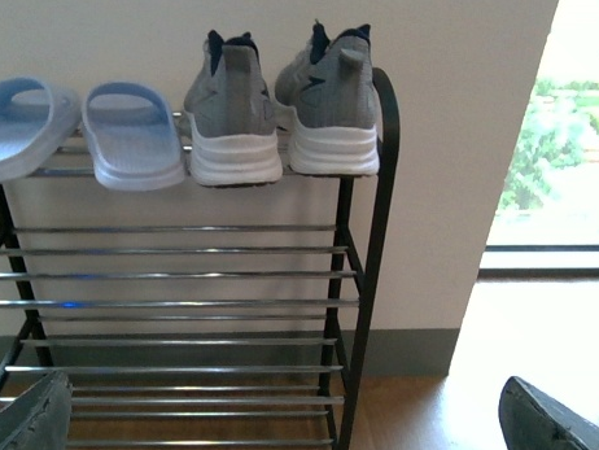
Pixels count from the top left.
What does the sneaker at (227, 105) measure across?
0.082 metres
Work out how long the sneaker at (227, 105) is.
0.129 metres
farther from camera: the sneaker at (227, 105) or the rack?
The rack
